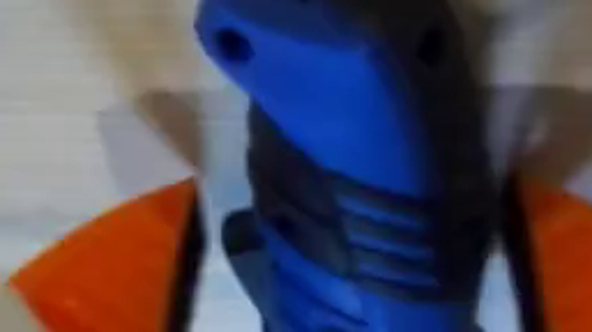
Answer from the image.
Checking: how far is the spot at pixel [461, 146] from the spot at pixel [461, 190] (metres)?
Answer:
The Euclidean distance from the spot at pixel [461, 146] to the spot at pixel [461, 190] measures 0.010m.
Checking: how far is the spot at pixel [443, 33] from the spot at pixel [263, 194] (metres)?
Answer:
The Euclidean distance from the spot at pixel [443, 33] to the spot at pixel [263, 194] measures 0.055m.
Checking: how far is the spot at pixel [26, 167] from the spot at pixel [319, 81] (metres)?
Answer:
The Euclidean distance from the spot at pixel [26, 167] to the spot at pixel [319, 81] measures 0.087m.
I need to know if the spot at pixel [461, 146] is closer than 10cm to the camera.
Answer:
No
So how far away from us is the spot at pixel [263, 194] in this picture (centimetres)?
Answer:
From where the picture was taken, the spot at pixel [263, 194] is about 19.7cm away.
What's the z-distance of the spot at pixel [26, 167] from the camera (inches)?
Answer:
Relative to the camera, the spot at pixel [26, 167] sits at a depth of 8.7in.
